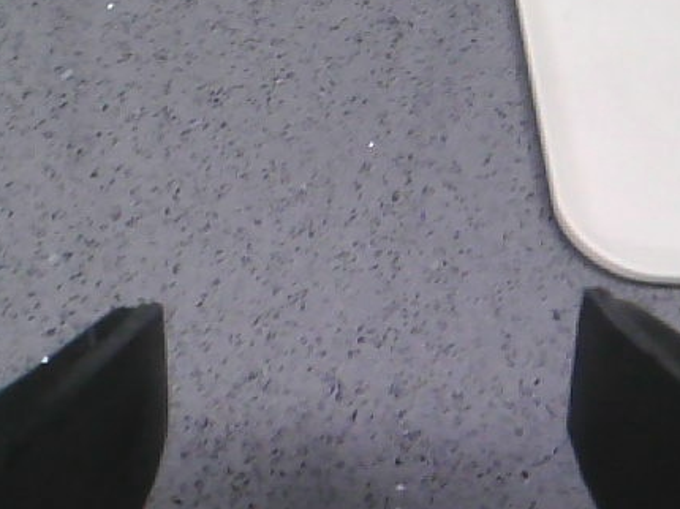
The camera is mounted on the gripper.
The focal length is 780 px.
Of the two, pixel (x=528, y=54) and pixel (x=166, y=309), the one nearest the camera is pixel (x=166, y=309).
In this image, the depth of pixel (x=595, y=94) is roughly 13 inches.
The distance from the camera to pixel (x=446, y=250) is 12 inches.
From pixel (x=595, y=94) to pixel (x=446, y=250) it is 4 inches.
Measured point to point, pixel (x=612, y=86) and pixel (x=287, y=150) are 6 inches apart.
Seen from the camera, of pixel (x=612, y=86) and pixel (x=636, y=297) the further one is pixel (x=612, y=86).
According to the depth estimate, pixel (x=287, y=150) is 12 inches from the camera.
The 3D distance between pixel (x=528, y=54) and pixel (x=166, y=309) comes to 7 inches.
